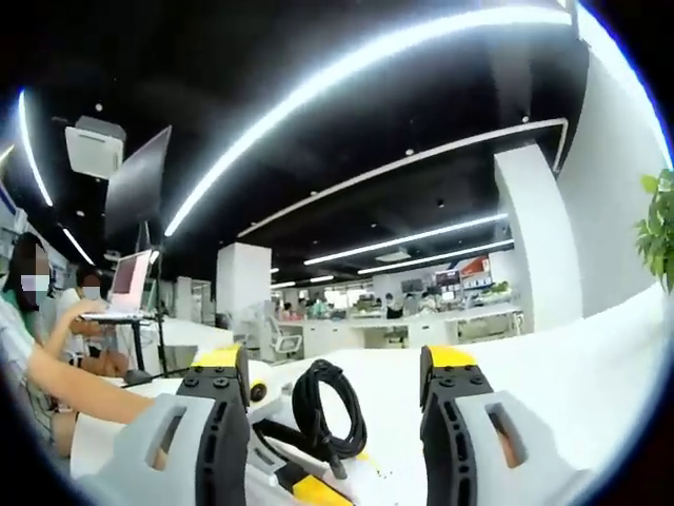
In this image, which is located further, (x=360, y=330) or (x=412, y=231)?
(x=412, y=231)

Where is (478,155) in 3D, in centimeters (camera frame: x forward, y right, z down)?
(251.5, 207.9, -140.2)

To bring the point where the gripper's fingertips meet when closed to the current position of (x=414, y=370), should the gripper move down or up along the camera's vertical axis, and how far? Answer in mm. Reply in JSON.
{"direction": "down", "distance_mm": 348}

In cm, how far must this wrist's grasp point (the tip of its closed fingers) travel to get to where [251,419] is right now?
14.4

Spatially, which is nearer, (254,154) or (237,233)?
(254,154)

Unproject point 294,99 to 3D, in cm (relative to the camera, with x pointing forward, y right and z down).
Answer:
(160.6, -36.2, -134.6)

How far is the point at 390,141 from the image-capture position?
8.373ft

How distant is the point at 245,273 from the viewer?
15.766ft

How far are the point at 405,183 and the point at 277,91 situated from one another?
2.376 meters

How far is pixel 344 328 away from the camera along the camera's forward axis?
2929mm

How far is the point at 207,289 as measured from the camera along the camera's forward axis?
16.808 ft

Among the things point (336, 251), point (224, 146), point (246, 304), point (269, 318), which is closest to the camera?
point (224, 146)

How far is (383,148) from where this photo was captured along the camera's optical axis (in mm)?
2656

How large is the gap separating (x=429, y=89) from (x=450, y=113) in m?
0.448

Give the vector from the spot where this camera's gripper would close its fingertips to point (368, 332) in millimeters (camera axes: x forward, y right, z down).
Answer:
(2942, 464, 1117)

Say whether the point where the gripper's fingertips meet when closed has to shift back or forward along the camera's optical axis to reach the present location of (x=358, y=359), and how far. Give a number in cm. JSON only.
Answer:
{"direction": "forward", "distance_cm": 78.5}

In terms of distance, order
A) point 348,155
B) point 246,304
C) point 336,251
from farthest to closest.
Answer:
point 336,251 > point 246,304 > point 348,155

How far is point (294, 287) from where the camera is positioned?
5.545 m

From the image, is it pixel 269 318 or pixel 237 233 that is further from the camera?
pixel 237 233

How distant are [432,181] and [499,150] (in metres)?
1.268

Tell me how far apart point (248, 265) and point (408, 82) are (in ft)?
15.483

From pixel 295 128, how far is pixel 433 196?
101.63 inches

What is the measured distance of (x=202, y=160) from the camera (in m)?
2.494

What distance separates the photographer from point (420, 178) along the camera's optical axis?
317.0 centimetres

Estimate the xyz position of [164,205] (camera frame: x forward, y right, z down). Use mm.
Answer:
(3208, -3203, -884)

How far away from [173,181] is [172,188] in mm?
179

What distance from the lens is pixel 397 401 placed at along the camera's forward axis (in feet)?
1.384
